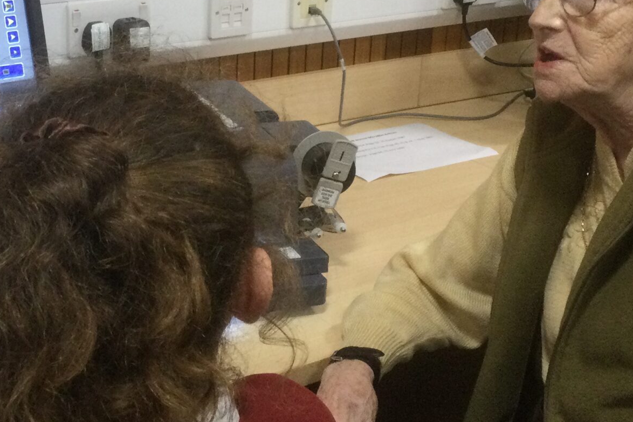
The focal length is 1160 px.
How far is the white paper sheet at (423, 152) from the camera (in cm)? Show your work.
Endpoints: (357, 176), (493, 149)
Actual size ≈ 24.6 cm
Apparent size = √((493 − 357)² + (176 − 149)²) = 139 px
Depth = focal length × actual size / apparent size = 1160 × 24.6 / 139 = 205.3 cm
